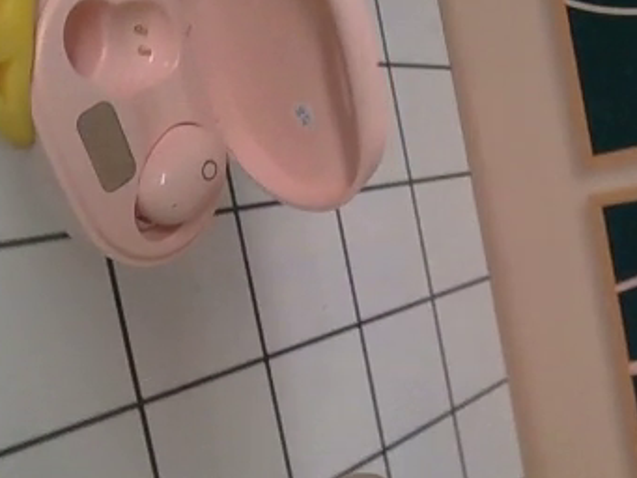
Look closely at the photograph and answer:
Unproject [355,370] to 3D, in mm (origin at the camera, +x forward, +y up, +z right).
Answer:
(546, -98, 28)

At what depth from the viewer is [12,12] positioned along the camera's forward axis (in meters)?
0.113

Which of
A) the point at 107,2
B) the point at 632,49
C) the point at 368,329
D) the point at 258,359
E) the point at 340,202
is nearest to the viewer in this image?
the point at 107,2

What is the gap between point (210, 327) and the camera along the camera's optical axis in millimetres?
453

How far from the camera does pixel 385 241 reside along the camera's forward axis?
594 millimetres

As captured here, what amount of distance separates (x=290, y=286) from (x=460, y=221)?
9.14 inches

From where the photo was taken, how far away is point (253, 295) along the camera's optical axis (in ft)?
1.583

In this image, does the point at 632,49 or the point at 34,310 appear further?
the point at 632,49

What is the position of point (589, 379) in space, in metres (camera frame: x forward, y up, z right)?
(0.668, -0.129, 0.246)

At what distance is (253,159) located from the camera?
161 mm

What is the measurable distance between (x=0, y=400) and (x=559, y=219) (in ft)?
1.622

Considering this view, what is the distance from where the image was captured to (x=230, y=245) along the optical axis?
18.65 inches

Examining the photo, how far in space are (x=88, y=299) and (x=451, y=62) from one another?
0.447 meters

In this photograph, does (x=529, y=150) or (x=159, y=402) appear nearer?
(x=159, y=402)

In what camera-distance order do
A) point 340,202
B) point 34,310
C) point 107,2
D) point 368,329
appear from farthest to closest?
point 368,329, point 34,310, point 340,202, point 107,2

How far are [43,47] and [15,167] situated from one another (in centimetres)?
27.9

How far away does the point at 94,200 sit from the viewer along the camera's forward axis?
13.3 centimetres

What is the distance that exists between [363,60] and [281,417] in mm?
387

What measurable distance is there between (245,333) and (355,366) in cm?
11.1

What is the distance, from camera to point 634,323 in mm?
636

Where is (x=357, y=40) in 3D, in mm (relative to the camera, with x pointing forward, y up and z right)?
(128, 34, 7)

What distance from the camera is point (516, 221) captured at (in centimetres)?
69.1

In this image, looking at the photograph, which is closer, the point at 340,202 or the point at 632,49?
the point at 340,202
